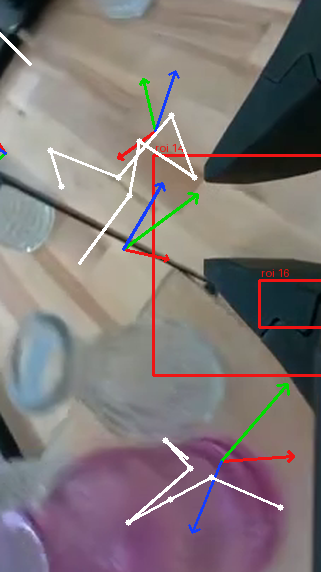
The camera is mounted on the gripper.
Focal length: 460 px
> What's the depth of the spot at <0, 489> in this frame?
It's about 22.8 cm away.
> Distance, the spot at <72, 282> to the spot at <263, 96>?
The distance is about 34.3 cm.
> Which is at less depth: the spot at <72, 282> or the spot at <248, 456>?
That would be the spot at <248, 456>.
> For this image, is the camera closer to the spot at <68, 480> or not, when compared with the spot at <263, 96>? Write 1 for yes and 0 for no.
0
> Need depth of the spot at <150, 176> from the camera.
37.6 cm.
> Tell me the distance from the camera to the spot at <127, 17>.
Around 44.2 cm.
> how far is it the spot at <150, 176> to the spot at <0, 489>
Somewhere around 25.2 cm.
